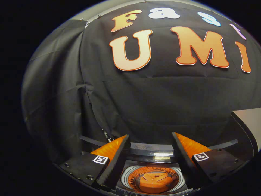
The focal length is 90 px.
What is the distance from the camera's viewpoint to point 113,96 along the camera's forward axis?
2.296 ft

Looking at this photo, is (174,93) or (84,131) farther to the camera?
(84,131)

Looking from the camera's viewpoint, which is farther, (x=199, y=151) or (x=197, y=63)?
(x=197, y=63)

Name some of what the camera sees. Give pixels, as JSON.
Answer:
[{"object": "raised lid", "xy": [256, 122]}, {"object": "small square black-and-white marker", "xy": [100, 159]}, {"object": "bright reflective strip", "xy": [163, 155]}, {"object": "drum", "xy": [154, 178]}]

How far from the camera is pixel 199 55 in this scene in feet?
1.034

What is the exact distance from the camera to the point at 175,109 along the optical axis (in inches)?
20.21

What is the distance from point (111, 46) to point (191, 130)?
96.2 cm

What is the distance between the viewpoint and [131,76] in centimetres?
56.6

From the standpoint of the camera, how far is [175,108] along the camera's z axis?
1.677 ft

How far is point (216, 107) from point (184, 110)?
0.830 ft

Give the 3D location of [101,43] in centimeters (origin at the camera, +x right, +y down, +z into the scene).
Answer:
(-28.7, -52.6, 57.2)

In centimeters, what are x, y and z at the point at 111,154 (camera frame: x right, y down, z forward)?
(-2.9, 7.9, 8.4)

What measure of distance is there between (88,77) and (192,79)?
0.750 metres

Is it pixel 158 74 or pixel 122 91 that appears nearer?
pixel 158 74

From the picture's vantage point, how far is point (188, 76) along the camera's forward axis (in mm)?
402

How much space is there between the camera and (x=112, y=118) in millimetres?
791

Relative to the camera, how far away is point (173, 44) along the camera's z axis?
362 mm

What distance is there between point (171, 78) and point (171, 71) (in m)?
0.045
